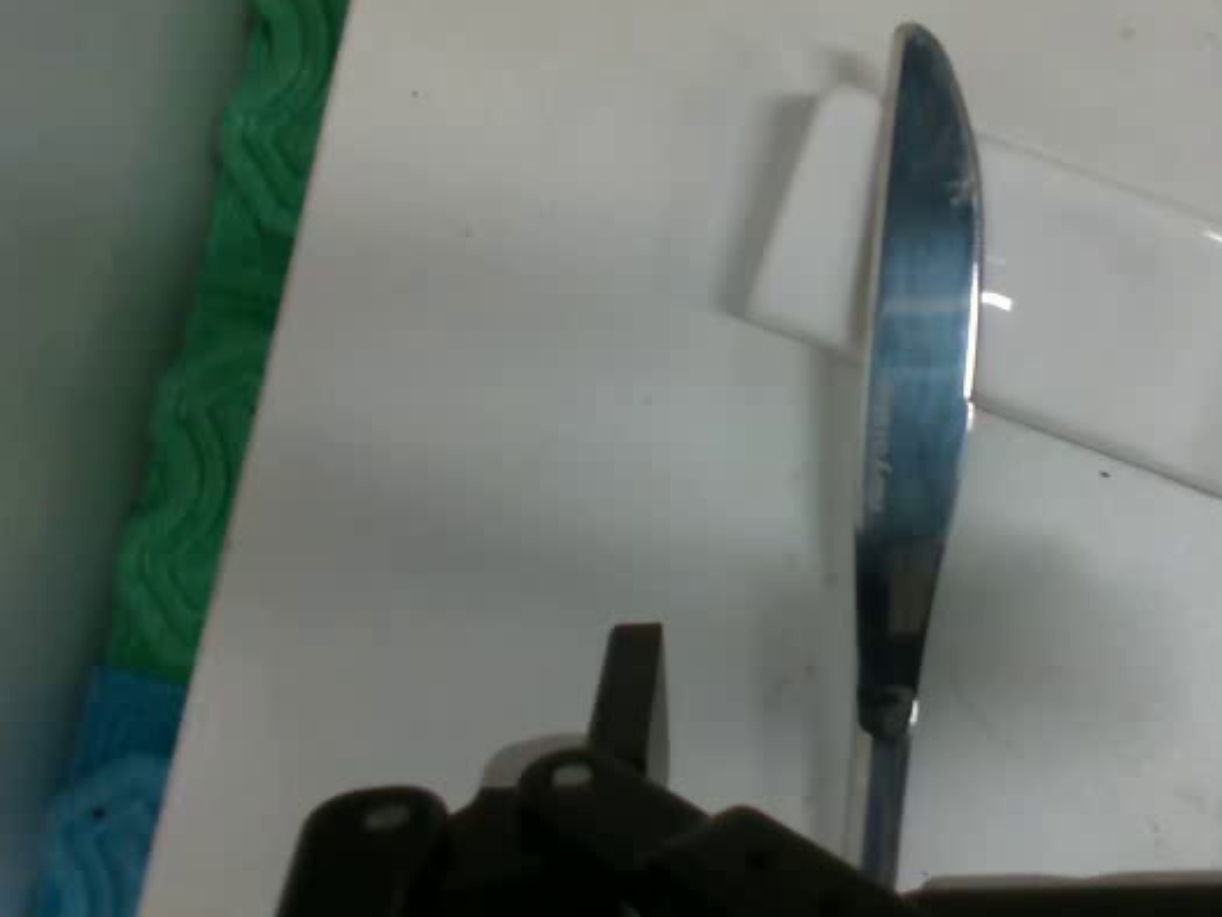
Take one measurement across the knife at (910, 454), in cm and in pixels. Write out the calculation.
Real size ≈ 1.7 cm
Endpoints: (863, 452), (961, 458)
Apparent size = √((961 - 863)² + (458 - 452)²) = 98 px
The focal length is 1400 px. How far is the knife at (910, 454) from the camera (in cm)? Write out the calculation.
Depth = focal length × real size / apparent size = 1400 × 1.7 / 98 = 24.3 cm
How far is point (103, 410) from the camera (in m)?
0.48
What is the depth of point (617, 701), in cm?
15.9
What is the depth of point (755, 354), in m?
0.26
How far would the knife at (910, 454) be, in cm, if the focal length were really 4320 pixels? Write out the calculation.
Depth = focal length × real size / apparent size = 4320 × 1.7 / 98 = 74.9 cm
